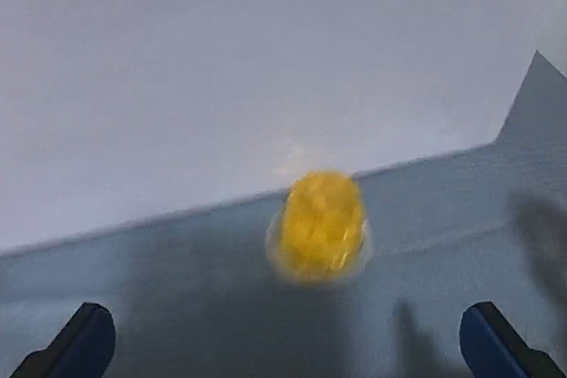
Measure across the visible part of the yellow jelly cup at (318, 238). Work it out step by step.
Physical size: about 4.6 cm
Edges: (318, 171), (318, 282)
Size in the image = 282 - 171 = 111 px
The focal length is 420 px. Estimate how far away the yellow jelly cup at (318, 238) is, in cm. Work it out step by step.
Distance from the camera = focal length * physical size / size in the image = 420 * 4.6 / 111 = 17.4 cm
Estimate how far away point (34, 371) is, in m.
0.071
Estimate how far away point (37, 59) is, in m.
0.109
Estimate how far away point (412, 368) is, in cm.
14.6
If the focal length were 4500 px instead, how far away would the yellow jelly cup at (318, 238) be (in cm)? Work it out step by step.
Distance from the camera = focal length * physical size / size in the image = 4500 * 4.6 / 111 = 186.5 cm
